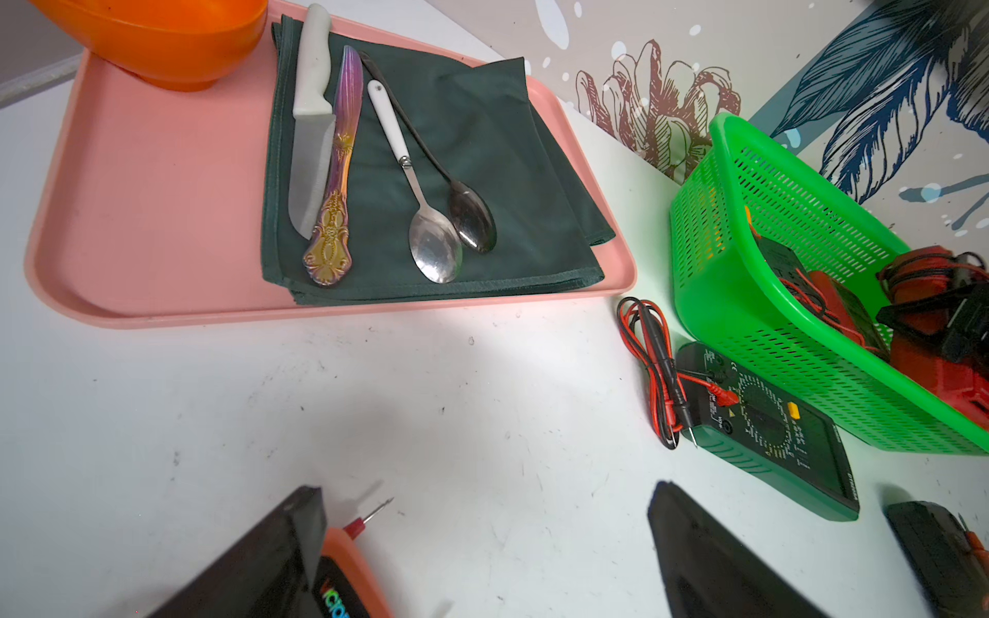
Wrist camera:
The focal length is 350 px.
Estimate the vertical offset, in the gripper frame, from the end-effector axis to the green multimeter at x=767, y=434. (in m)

0.121 down

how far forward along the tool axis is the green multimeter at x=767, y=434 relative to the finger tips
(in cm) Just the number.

13.5

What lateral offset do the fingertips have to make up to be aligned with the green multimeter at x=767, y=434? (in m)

0.219 to the right

